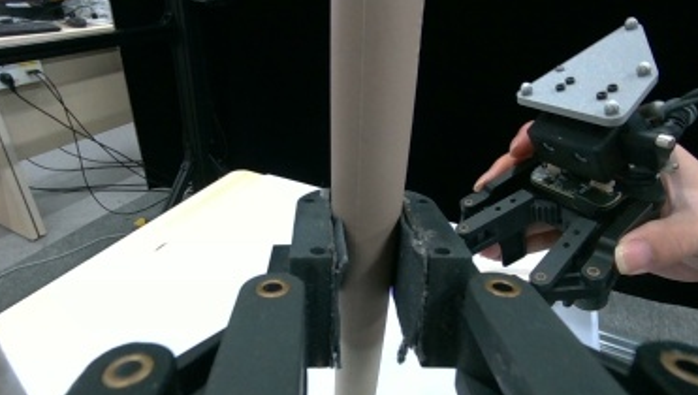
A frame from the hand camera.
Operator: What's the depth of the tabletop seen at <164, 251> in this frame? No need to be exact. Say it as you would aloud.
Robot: Five hundred fifteen millimetres.
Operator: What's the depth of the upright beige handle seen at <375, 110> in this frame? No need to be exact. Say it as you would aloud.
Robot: Seventy-nine millimetres.
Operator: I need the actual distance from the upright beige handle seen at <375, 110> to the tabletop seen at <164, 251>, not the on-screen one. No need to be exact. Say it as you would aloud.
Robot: Five hundred seven millimetres.
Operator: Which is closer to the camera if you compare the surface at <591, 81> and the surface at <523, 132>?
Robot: The surface at <591, 81>.
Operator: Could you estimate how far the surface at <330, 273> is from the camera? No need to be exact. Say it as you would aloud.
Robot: Seventy-eight millimetres.
